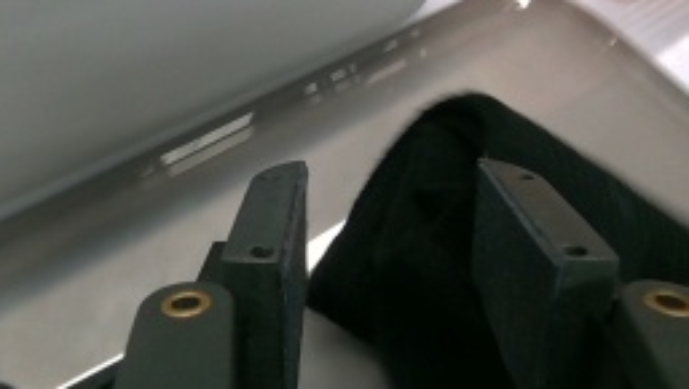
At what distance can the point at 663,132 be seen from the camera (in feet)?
0.643

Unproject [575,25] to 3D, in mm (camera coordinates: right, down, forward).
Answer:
(86, -63, 216)

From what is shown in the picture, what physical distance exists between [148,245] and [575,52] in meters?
0.160

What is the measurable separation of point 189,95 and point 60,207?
0.042 metres

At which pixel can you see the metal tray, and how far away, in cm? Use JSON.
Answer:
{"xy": [97, 258], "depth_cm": 13.9}

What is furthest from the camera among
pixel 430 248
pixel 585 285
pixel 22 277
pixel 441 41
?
pixel 441 41

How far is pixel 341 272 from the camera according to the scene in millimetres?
114

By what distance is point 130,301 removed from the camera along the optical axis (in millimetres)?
135

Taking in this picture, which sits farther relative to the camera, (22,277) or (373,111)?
(373,111)

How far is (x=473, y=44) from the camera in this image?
0.201 meters

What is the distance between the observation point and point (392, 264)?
100 mm

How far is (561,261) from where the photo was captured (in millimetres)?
71

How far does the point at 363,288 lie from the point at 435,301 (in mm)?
17

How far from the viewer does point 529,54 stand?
0.668 feet

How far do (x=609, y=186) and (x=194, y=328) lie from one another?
84mm

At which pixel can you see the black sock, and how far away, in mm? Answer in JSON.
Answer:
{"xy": [427, 237], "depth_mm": 102}

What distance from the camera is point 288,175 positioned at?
0.099 metres

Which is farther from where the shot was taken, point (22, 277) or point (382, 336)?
point (22, 277)

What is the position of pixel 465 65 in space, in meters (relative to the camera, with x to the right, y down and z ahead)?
(0.040, -0.043, 0.195)
